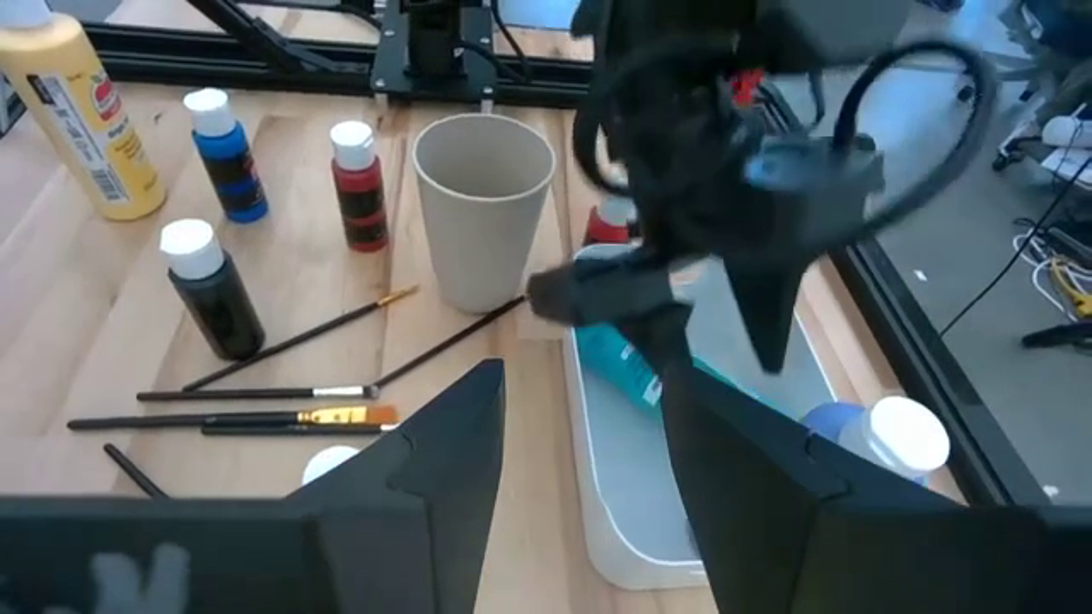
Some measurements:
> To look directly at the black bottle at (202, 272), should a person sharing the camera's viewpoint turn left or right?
left
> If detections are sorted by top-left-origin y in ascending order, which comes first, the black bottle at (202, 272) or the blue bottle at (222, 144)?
the blue bottle
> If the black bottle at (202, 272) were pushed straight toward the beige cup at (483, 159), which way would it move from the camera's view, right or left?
right
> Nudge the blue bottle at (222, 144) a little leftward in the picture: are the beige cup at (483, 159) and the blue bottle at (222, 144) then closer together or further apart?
further apart
